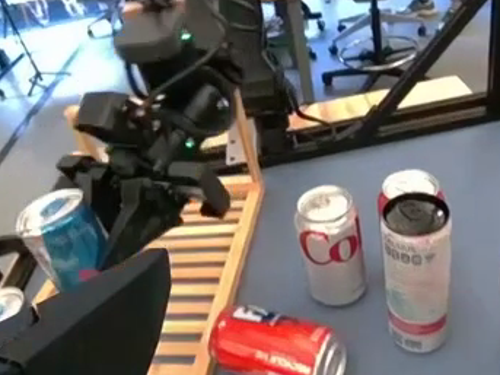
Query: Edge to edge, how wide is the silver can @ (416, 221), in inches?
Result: ~2.1 in
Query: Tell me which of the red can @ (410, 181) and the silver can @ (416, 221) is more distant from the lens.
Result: The red can
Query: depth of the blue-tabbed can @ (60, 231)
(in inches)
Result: ~14.2 in
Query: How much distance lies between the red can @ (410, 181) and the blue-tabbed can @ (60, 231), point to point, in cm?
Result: ~31.3 cm
